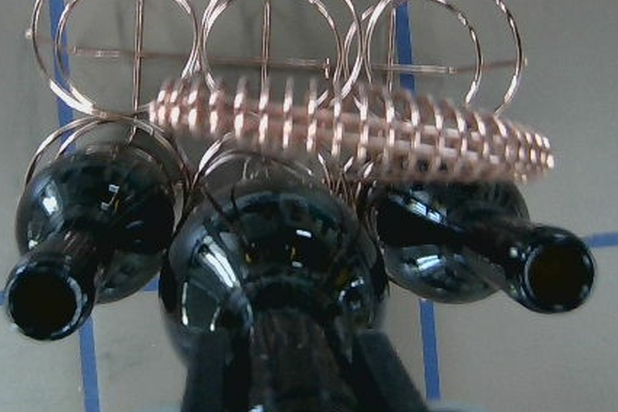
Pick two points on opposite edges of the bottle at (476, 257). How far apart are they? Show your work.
Actual span ≈ 5.0 cm
Edges: (472, 300), (484, 184)
Apparent span = √((484 - 472)² + (300 - 184)²) = 117 px
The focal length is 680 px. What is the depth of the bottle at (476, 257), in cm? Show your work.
Depth = focal length · actual span / apparent span = 680 · 5.0 / 117 = 29.1 cm
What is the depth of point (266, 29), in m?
0.47
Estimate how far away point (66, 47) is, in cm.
46.1
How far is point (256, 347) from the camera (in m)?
0.15
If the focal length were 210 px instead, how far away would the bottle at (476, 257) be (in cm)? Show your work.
Depth = focal length · actual span / apparent span = 210 · 5.0 / 117 = 9.0 cm
